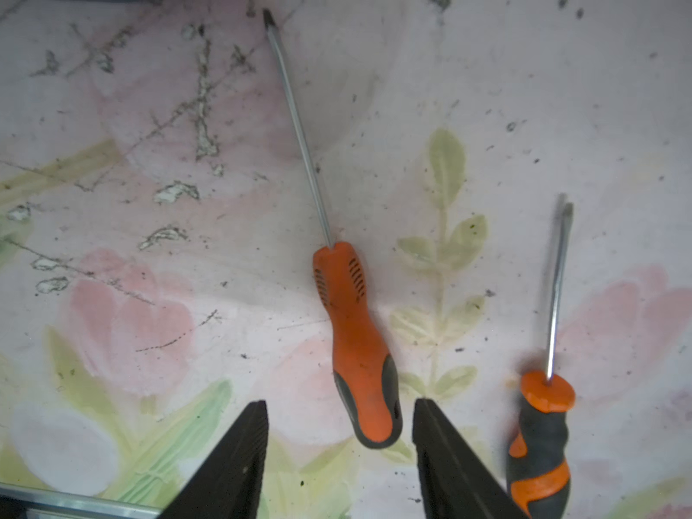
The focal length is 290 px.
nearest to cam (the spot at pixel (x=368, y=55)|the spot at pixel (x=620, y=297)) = The spot at pixel (x=368, y=55)
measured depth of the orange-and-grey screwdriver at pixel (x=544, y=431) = 13 centimetres
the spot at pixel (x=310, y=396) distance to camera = 15 centimetres
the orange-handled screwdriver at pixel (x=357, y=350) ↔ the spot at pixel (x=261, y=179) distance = 7 centimetres
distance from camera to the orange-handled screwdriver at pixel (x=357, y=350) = 11 centimetres
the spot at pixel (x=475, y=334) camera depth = 13 centimetres
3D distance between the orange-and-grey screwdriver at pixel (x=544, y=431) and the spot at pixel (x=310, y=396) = 11 centimetres
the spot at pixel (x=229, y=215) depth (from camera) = 11 centimetres
